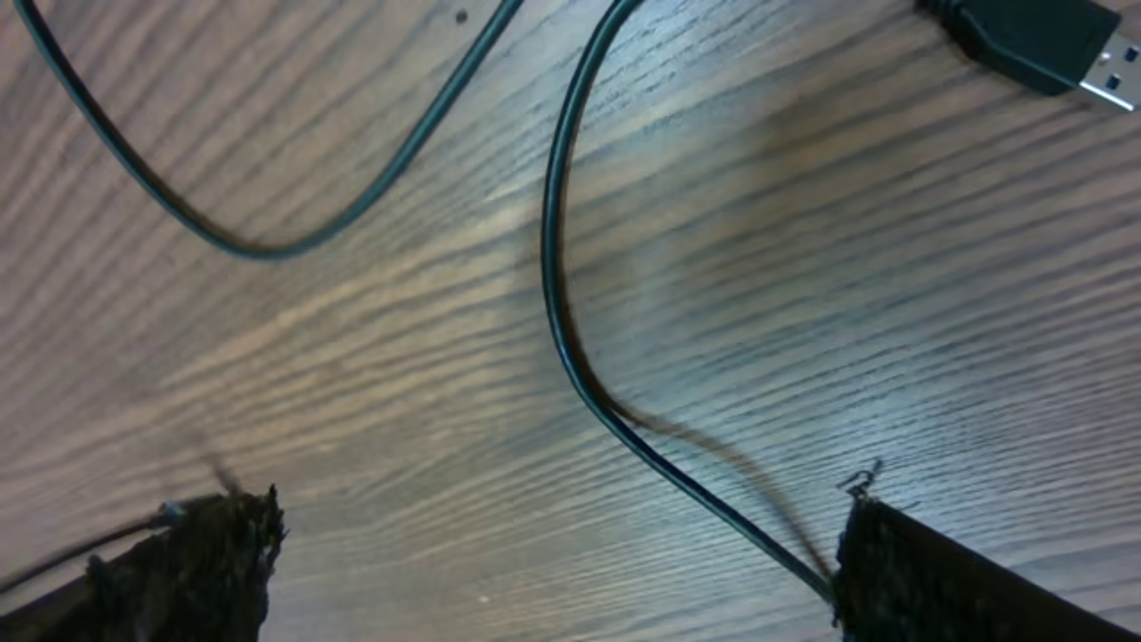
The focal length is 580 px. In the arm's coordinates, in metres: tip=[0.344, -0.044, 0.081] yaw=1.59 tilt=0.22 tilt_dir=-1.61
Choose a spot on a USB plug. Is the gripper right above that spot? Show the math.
USB plug: pixel (1052, 43)
Where the gripper would land: (633, 318)
Error right in the picture: about 0.084 m
Error up in the picture: about 0.074 m
Picture right, in the arm's axes = (cos(yaw), sin(yaw)) = (cos(1.59), sin(1.59)) = (-0.019, 1.000)
Picture up, in the arm's axes = (-sin(yaw), cos(yaw)) = (-1.000, -0.019)
Move = error right * picture right + error up * picture up = 0.084 * (-0.019, 1.000) + 0.074 * (-1.000, -0.019) = (-0.076, 0.083) m
Target = tip + move = (0.344, -0.044) + (-0.076, 0.083) = (0.268, 0.039) m
Distance to move = sqrt((-0.076)^2 + 0.083^2) = 0.113 m
Lined up (within 0.02 m)? 0.113 >= 0.02, so no
